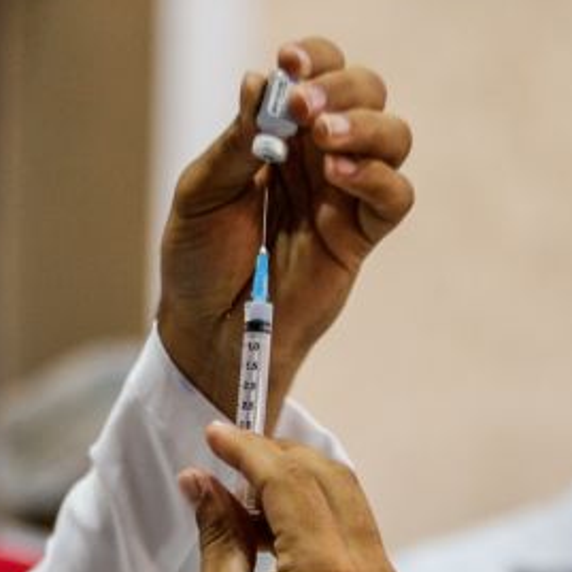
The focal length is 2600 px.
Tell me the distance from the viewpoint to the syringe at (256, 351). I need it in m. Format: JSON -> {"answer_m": 1.190}
